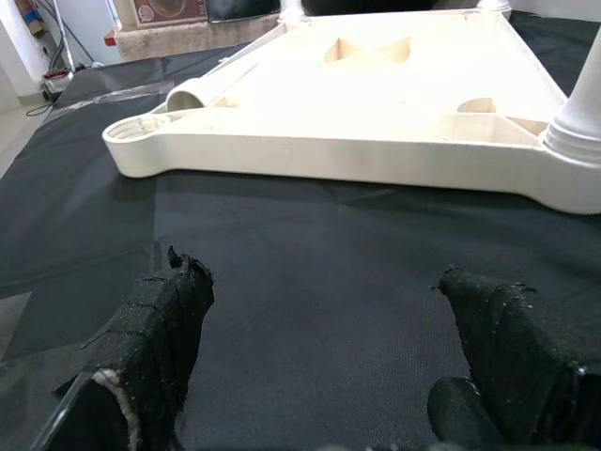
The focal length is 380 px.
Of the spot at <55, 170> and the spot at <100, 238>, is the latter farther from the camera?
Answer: No
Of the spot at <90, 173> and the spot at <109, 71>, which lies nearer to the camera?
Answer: The spot at <90, 173>
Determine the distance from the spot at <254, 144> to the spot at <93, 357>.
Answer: 9.5 in
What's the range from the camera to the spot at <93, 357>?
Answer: 2.5 in
